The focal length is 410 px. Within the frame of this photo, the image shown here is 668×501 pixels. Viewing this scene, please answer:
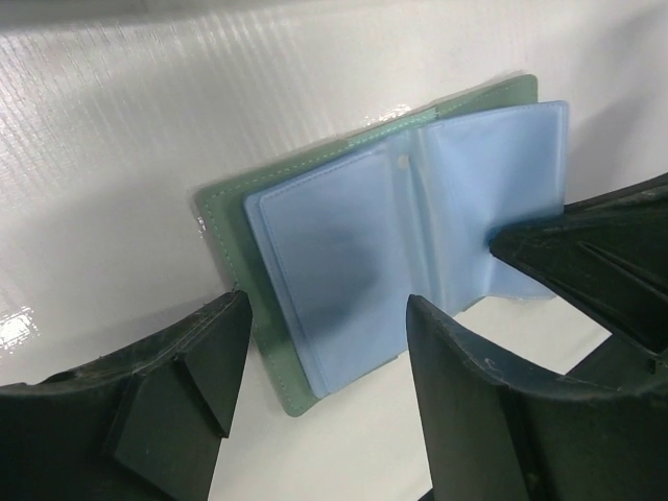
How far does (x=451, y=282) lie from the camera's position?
194 mm

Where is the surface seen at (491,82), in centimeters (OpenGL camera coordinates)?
(6.8, 7.3, -17.7)

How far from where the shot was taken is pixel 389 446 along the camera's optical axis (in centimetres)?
22.0

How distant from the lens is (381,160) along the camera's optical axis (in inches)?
6.26

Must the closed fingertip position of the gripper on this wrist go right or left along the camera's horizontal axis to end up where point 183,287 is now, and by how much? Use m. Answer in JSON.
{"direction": "left", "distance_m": 0.048}

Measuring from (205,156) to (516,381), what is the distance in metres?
0.110

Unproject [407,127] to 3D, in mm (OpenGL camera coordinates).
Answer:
(29, 49, -163)

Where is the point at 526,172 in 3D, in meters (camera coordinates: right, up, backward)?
(0.088, 0.035, -0.186)

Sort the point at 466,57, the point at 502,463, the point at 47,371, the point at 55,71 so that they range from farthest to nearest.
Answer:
the point at 466,57 → the point at 47,371 → the point at 55,71 → the point at 502,463

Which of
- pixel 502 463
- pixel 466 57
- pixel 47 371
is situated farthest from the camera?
pixel 466 57

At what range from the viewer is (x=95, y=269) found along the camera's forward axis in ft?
0.418

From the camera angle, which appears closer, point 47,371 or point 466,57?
point 47,371

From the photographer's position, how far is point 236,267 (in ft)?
0.485

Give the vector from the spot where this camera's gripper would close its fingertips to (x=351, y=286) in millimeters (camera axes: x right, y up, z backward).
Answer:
(11, 1, -20)

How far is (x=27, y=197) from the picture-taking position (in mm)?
115

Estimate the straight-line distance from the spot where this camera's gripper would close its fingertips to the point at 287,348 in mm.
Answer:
34

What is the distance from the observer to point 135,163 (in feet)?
0.407

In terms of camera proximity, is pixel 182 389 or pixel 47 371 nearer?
pixel 182 389

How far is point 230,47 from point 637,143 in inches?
9.56

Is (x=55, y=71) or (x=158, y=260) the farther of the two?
(x=158, y=260)

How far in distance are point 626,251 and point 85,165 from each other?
19.2 centimetres

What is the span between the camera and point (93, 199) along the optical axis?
122 millimetres

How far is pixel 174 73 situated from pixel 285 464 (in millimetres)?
169

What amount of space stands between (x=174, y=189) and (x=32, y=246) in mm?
43

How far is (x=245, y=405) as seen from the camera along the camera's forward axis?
0.168 meters

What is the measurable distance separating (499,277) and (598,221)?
0.056 meters

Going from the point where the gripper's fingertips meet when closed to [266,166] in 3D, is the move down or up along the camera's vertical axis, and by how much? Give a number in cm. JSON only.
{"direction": "up", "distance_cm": 4.5}
